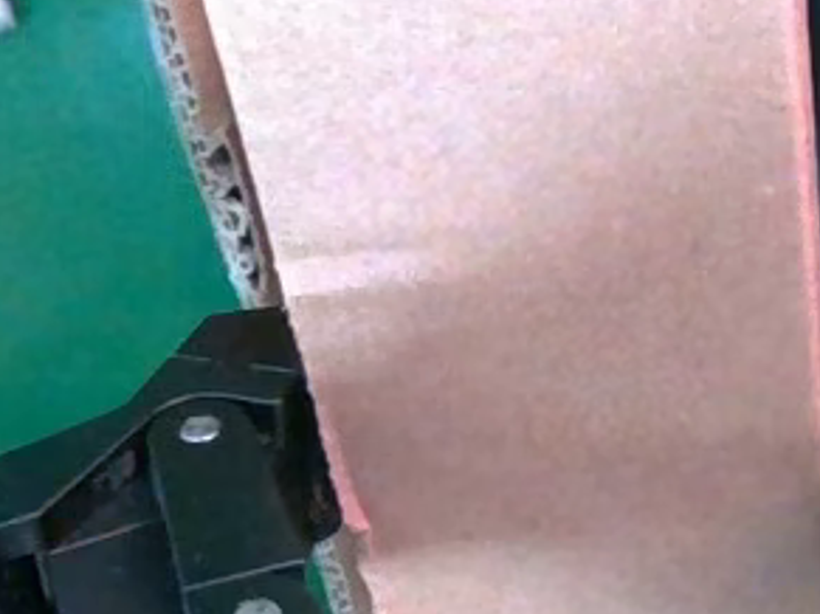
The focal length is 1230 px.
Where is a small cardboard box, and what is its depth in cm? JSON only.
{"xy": [505, 7], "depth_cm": 11.2}
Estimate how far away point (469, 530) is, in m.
0.137
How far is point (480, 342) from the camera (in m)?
0.127
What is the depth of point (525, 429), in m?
0.130
